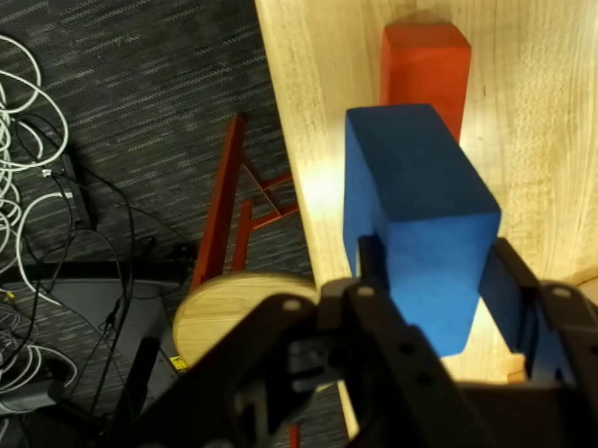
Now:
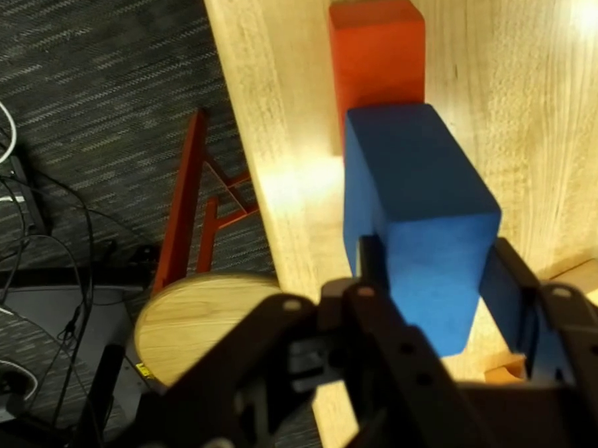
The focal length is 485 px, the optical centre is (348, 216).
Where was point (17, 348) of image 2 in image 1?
[60, 337]
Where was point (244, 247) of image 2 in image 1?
[276, 248]
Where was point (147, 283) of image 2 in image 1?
[183, 279]
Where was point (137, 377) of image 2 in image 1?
[170, 370]
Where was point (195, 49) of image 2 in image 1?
[237, 57]
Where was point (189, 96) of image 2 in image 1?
[229, 101]
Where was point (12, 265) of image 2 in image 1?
[60, 257]
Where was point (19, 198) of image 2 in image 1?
[68, 194]
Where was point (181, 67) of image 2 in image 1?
[223, 73]
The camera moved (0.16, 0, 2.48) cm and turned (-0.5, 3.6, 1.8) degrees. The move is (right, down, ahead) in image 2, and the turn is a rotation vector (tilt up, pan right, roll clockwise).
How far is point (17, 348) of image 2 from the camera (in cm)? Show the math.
Same point in image 1: (60, 337)
Lens distortion: small
Corrected for the turn = (60, 337) rotated by (0.5, -3.6, -1.8) degrees = (22, 347)
Parallax in x = 22 - 17 = 5 px, too small to triangulate
Depth: about 174.2 cm
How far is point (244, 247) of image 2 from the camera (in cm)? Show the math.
Same point in image 1: (276, 248)
Lens distortion: small
Corrected for the turn = (276, 248) rotated by (0.5, -3.6, -1.8) degrees = (246, 247)
Parallax in x = 246 - 244 = 2 px, too small to triangulate
Depth: about 155.3 cm
